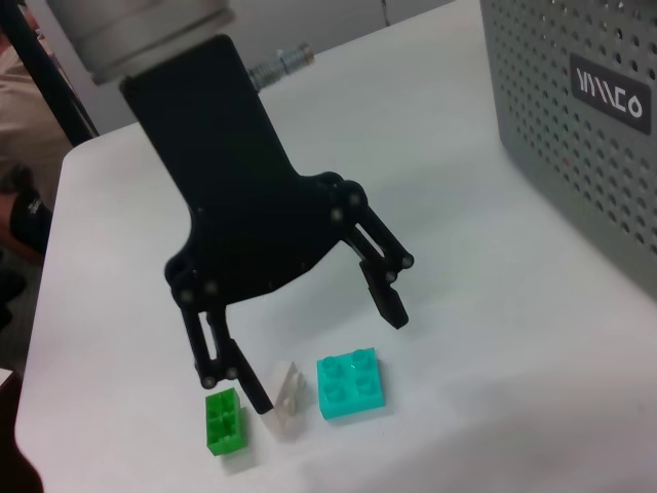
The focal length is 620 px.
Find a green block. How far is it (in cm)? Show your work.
Position in the image: (224, 425)
Edges: (218, 393), (228, 453)
Apparent size = sqrt((228 - 218)**2 + (453 - 393)**2) = 61 px
Actual size ~ 3.2 cm
Depth = focal length * actual size / apparent size = 620 * 3.2 / 61 = 32.5 cm
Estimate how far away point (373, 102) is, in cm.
56.6
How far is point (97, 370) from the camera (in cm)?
38.9
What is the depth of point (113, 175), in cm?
59.6
